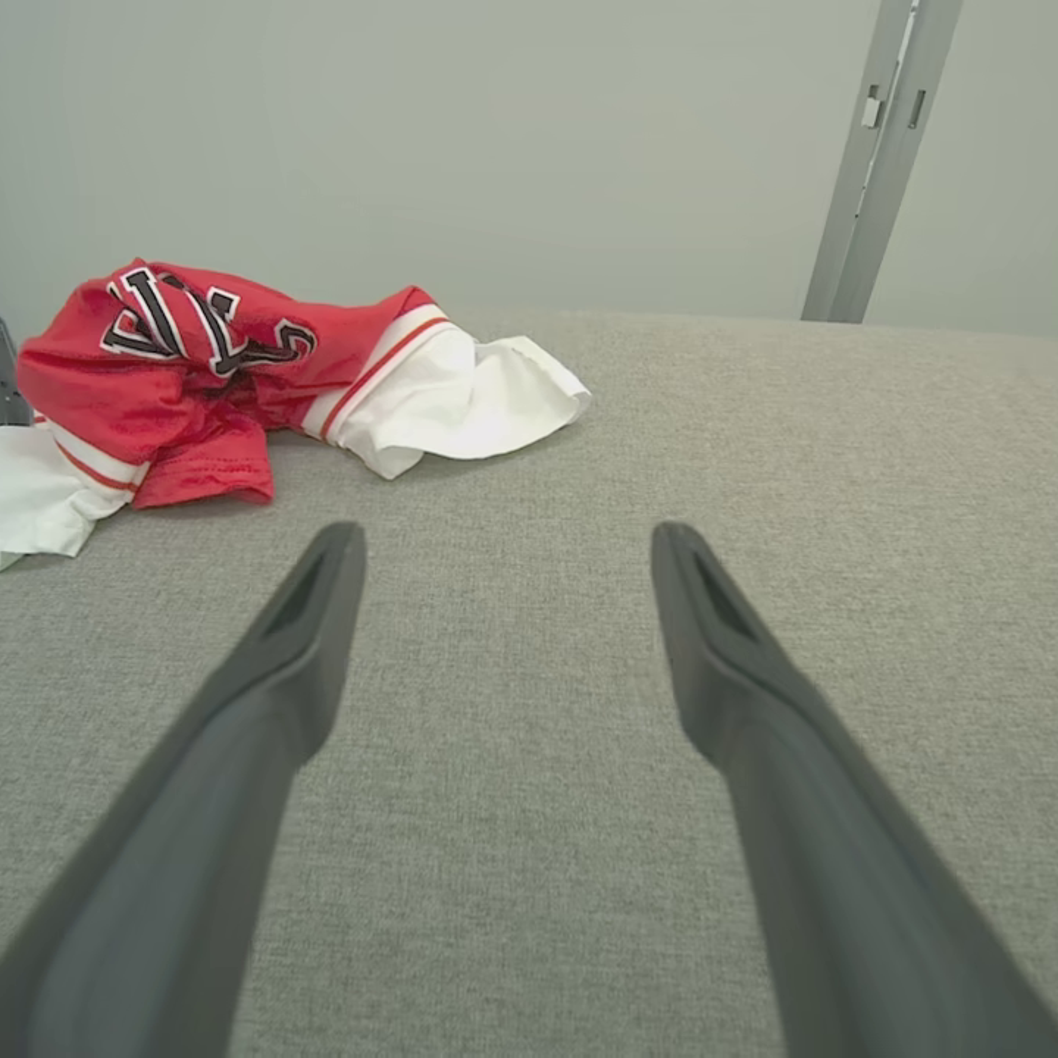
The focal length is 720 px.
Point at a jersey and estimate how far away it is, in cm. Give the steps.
Location: (181, 362)
Endpoints: (216, 494), (237, 276)
Apparent size = sqrt((237 - 216)**2 + (494 - 276)**2) = 219 px
Actual size ~ 9.4 cm
Distance = focal length * actual size / apparent size = 720 * 9.4 / 219 = 30.9 cm
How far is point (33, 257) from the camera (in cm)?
82.3
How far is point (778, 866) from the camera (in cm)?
6.6
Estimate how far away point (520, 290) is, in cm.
82.1
